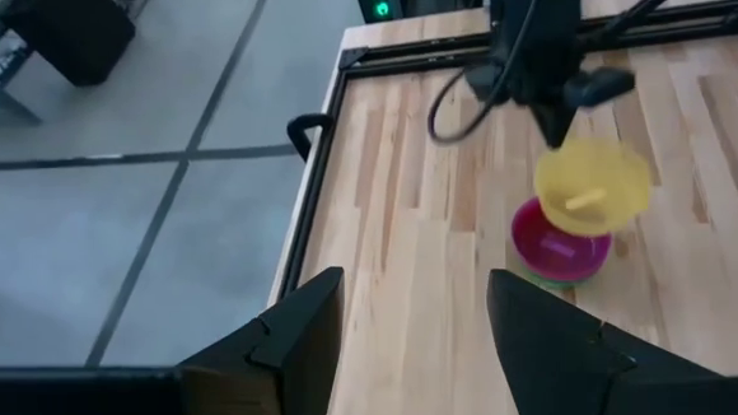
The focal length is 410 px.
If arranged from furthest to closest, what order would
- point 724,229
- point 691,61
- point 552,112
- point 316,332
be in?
point 691,61 → point 724,229 → point 552,112 → point 316,332

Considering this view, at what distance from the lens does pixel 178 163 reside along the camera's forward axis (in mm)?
2411

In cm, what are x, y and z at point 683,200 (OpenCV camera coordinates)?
(45.4, -1.0, 57.0)

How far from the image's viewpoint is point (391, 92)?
34.27 inches

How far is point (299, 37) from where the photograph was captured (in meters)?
2.84

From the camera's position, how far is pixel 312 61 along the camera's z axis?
2.64m

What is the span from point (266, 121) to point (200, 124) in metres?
0.47

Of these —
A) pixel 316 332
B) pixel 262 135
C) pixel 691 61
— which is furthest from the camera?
pixel 262 135

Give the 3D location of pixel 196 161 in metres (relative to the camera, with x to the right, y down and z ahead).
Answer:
(-0.977, -0.263, 2.383)

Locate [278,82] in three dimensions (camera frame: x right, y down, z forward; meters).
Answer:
(-0.564, -0.781, 2.609)

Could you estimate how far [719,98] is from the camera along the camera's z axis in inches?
25.37

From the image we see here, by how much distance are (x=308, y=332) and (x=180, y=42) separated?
3713 millimetres

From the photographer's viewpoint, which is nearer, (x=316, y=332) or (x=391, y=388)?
(x=316, y=332)

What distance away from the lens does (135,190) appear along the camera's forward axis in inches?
93.83

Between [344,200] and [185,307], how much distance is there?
4.570 ft

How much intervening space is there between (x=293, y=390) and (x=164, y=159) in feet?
8.86

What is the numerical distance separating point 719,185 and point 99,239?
8.398 feet

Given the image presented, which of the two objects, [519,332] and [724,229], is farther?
[724,229]

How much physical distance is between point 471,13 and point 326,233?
1.991 feet

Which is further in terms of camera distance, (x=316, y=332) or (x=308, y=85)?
(x=308, y=85)

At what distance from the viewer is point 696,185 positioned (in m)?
0.58

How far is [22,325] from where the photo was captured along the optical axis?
2043 millimetres

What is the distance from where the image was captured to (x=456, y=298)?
586mm
